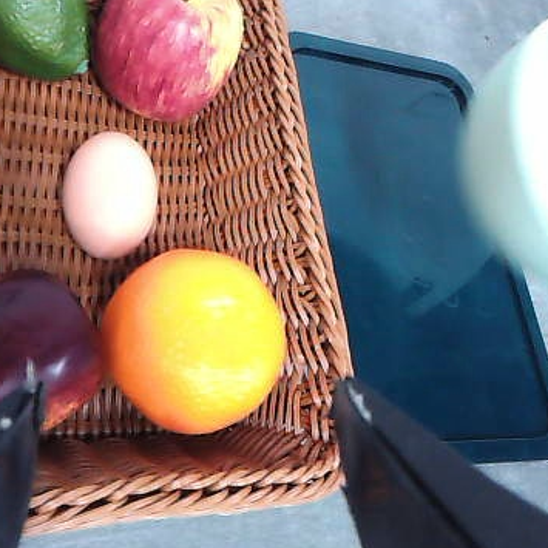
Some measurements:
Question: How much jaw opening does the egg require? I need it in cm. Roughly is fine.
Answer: 4 cm

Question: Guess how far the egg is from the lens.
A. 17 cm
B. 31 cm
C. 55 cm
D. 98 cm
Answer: B.

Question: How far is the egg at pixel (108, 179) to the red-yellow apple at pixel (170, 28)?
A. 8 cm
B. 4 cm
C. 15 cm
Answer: A.

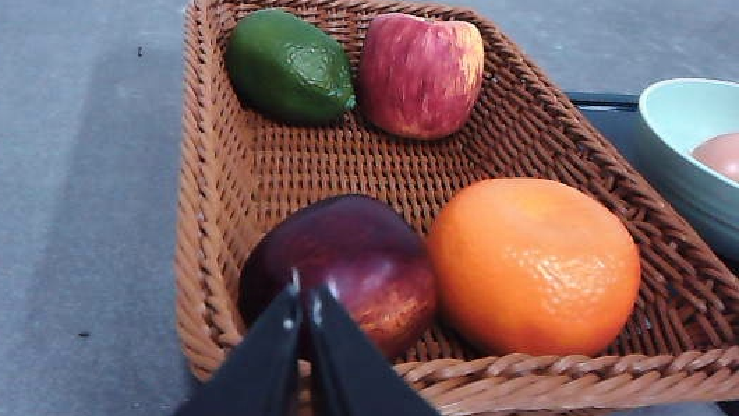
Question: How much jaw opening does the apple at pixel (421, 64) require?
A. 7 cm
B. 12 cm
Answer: A.

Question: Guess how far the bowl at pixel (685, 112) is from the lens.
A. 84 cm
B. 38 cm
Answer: B.

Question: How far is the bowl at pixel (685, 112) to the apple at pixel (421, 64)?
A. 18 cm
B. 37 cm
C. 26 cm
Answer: A.

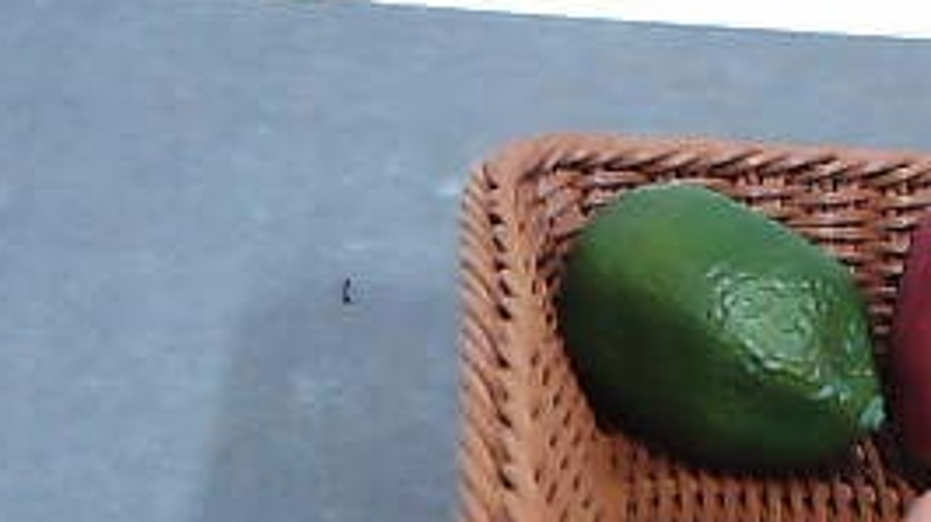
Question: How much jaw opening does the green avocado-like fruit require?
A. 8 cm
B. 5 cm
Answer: A.

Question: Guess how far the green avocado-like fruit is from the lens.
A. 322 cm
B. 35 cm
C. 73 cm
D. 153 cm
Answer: B.

